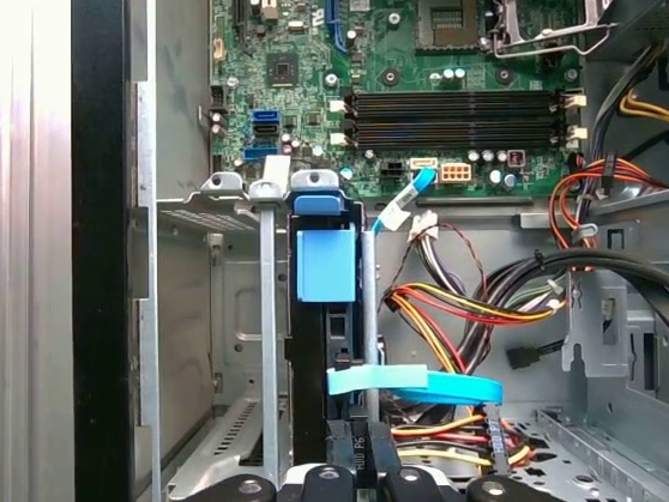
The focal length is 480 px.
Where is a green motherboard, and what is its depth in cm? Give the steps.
Position in the image: (416, 24)
Opposite edges: (212, 82), (579, 82)
Span in pixels = 579 - 212 = 367 px
True span ≈ 24.3 cm
Depth = focal length * true span / span in pixels = 480 * 24.3 / 367 = 31.8 cm
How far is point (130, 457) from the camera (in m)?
0.158
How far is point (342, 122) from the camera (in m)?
0.309
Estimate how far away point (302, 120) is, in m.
0.315
